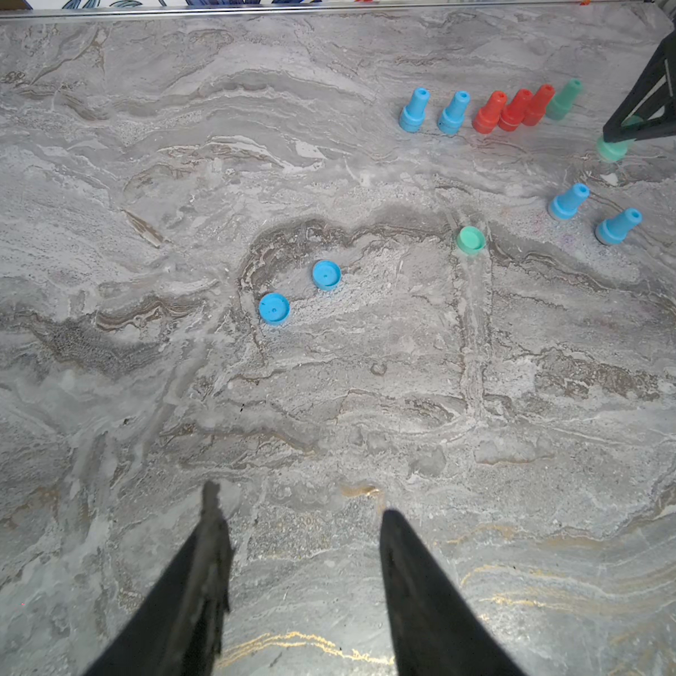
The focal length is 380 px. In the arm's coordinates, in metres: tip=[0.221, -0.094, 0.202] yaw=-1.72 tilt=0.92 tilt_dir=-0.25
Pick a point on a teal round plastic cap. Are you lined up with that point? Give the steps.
Teal round plastic cap: at (472, 240)
Going straight down, the gripper lands at: (271, 520)
Offset right in the picture ≈ 0.194 m
Offset up in the picture ≈ 0.233 m
Picture right, in the arm's axes = (cos(yaw), sin(yaw)) = (cos(-1.72), sin(-1.72)) = (-0.149, -0.989)
Picture up, in the arm's axes = (-sin(yaw), cos(yaw)) = (0.989, -0.149)
Move = offset right * picture right + offset up * picture up = 0.194 * (-0.149, -0.989) + 0.233 * (0.989, -0.149) = (0.202, -0.227) m
New position = tip + move = (0.221, -0.094) + (0.202, -0.227) = (0.423, -0.321) m
Distance to move = sqrt(0.202^2 + (-0.227)^2) = 0.304 m
Lined up (within 0.02 m)? 0.304 >= 0.02, so no
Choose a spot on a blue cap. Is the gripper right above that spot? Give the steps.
Blue cap: at (273, 303)
Going straight down, the gripper lands at: (271, 520)
Offset right in the picture ≈ -0.002 m
Offset up in the picture ≈ 0.157 m
Picture right, in the arm's axes = (cos(yaw), sin(yaw)) = (cos(-1.72), sin(-1.72)) = (-0.149, -0.989)
Picture up, in the arm's axes = (-sin(yaw), cos(yaw)) = (0.989, -0.149)
Move = offset right * picture right + offset up * picture up = -0.002 * (-0.149, -0.989) + 0.157 * (0.989, -0.149) = (0.156, -0.021) m
New position = tip + move = (0.221, -0.094) + (0.156, -0.021) = (0.377, -0.115) m
Distance to move = sqrt(0.156^2 + (-0.021)^2) = 0.157 m
Lined up (within 0.02 m)? 0.157 >= 0.02, so no
